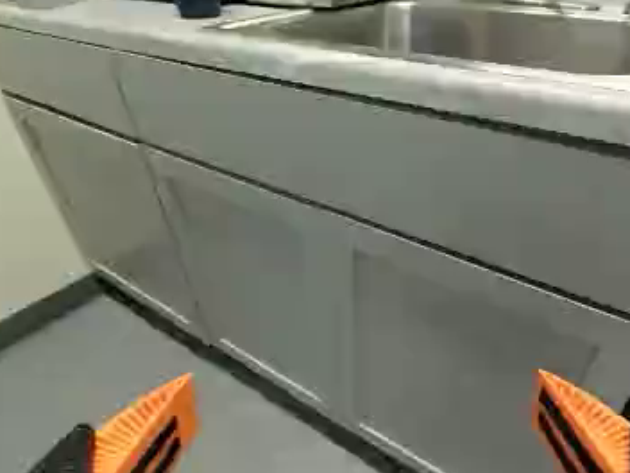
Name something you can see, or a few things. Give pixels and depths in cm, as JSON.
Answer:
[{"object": "sink", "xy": [491, 31], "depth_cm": 78.4}, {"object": "grey cabinets", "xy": [249, 246], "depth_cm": 78.9}]

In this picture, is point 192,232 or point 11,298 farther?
point 11,298

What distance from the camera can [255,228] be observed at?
2.468 ft

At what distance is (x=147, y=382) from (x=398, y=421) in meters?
0.706

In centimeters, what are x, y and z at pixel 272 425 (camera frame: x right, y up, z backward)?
(-9.9, -44.8, -97.4)

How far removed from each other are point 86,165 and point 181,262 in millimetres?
310

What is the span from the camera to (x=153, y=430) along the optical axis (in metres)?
0.143

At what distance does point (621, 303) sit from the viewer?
39.0cm

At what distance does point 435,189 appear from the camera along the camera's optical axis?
1.565 feet

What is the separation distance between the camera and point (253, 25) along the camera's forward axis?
697 mm

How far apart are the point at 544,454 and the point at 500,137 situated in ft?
1.514

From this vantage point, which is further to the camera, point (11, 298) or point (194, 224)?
point (11, 298)

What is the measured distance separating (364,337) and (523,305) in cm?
29.3

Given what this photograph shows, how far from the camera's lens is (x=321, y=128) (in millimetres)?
550

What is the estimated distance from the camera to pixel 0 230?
1.244 meters

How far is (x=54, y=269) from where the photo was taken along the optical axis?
1.372m

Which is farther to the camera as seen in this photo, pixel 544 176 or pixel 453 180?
pixel 453 180

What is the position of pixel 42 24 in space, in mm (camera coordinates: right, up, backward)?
(-487, 378, -866)
